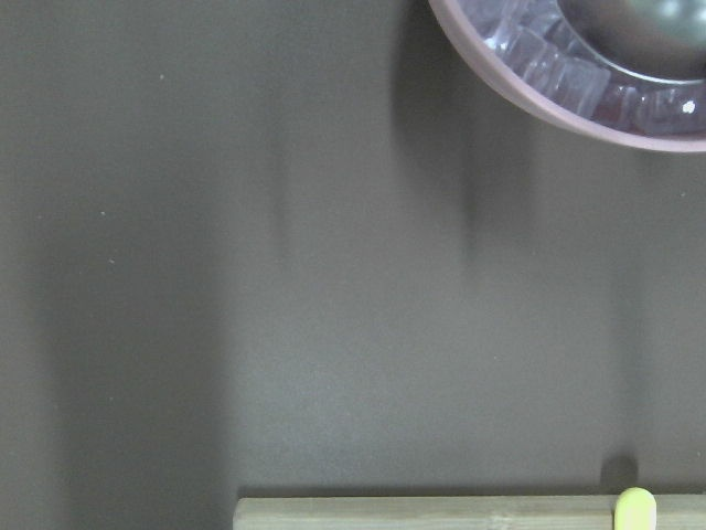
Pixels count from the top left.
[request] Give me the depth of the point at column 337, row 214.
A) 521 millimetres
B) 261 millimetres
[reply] B
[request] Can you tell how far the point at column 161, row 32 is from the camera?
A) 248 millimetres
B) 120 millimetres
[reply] A
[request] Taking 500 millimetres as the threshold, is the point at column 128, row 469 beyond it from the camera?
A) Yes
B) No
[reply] B
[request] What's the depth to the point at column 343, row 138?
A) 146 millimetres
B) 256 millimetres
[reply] B
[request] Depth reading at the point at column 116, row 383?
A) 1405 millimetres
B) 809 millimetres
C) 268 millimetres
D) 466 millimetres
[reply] C
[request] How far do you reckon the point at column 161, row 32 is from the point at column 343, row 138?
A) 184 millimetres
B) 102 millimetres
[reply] B
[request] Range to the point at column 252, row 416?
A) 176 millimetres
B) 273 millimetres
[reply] B
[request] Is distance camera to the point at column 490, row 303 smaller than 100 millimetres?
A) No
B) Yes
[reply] A
